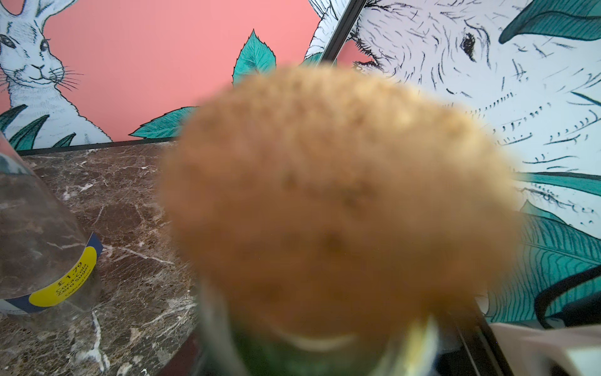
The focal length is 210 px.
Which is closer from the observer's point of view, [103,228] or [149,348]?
[149,348]

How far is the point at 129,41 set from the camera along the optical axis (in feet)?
1.231

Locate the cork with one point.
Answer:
[338,201]

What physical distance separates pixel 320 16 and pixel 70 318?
2.558ft

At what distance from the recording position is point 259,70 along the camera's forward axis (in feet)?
1.974

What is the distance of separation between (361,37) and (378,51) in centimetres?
7.4

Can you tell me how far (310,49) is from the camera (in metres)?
0.657

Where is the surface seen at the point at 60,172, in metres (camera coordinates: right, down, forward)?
(-0.412, -0.016, 0.369)

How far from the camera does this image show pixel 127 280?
32.1 cm

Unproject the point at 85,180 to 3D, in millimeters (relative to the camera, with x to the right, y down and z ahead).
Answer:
(-379, -2, 379)

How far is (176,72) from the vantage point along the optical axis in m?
0.463

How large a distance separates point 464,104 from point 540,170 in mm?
201

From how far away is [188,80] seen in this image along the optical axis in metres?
0.492

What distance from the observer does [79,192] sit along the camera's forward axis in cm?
36.3

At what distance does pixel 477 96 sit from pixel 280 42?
20.00 inches

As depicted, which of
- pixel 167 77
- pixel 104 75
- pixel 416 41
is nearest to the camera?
pixel 104 75

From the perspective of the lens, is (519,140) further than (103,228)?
Yes

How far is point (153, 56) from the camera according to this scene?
1.359 feet
